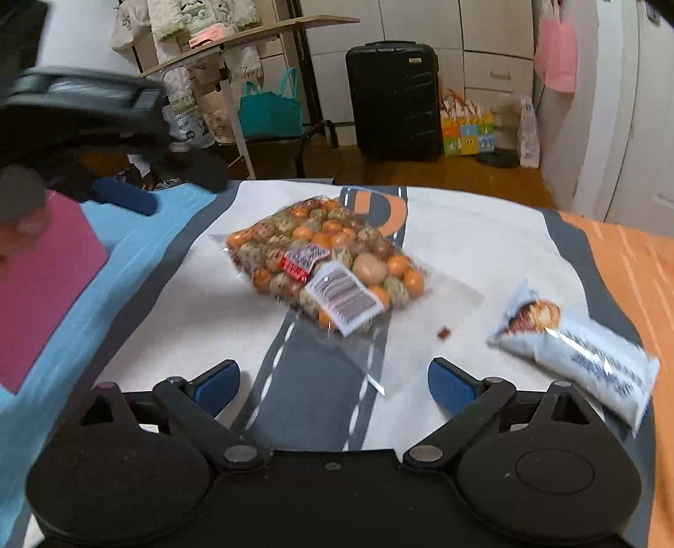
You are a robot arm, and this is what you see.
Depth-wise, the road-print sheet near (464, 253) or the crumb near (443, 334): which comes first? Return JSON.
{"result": "crumb"}

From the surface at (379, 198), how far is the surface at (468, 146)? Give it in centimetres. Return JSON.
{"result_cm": 128.4}

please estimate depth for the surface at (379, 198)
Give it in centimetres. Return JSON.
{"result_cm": 27.7}

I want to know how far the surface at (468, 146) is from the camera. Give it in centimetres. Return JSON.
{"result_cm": 125.6}

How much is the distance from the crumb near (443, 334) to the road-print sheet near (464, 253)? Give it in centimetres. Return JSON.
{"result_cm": 7.7}

